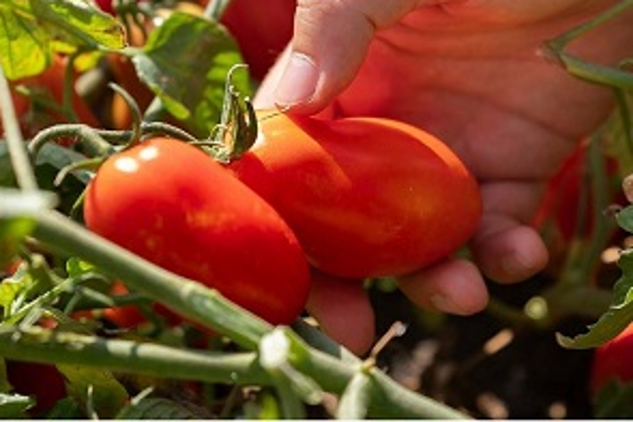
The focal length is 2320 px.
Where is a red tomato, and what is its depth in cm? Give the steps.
Location: (363, 191)
Opposite edges: (241, 155), (475, 228)
Span in pixels = √((475 - 241)² + (228 - 155)²) = 245 px
Actual span ≈ 7.6 cm
Depth = focal length × actual span / span in pixels = 2320 × 7.6 / 245 = 72.0 cm
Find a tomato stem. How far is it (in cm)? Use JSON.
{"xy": [1, 91], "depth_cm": 62.5}
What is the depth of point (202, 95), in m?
0.781
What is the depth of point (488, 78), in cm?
82.1
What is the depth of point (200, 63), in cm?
78.2
